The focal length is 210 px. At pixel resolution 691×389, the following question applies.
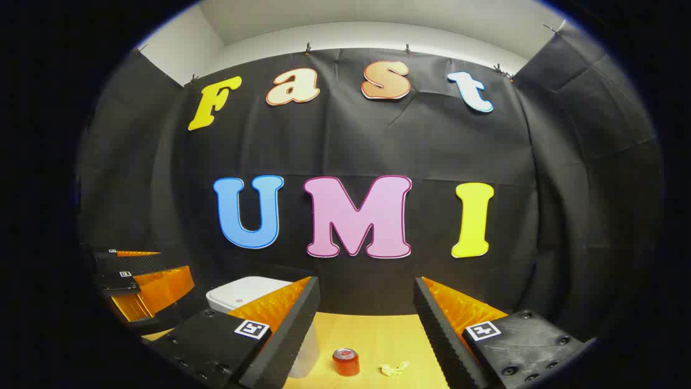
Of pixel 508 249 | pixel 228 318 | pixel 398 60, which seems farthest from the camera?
pixel 398 60

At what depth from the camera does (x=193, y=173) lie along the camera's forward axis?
24.87 inches

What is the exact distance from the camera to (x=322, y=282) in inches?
24.55

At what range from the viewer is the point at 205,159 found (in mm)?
652

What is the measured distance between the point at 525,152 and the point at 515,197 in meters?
0.243

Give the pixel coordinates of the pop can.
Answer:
(346, 361)

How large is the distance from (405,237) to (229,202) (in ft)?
2.094

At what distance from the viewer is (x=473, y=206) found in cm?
56.1

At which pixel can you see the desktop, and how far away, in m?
(372, 338), 0.481 m

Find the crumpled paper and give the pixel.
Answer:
(395, 369)

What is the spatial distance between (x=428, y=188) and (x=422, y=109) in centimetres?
33.9

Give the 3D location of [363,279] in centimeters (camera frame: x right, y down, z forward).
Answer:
(5.7, 32.0, 60.3)

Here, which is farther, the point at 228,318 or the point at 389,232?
the point at 389,232

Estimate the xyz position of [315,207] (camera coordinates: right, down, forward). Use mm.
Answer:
(-93, 45, 619)

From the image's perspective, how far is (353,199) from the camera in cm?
60.6

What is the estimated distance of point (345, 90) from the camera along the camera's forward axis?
2.210ft

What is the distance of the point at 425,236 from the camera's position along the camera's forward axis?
22.64 inches

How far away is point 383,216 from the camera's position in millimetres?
589

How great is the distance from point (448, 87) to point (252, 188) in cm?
88.7

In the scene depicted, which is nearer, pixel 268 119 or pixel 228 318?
pixel 228 318
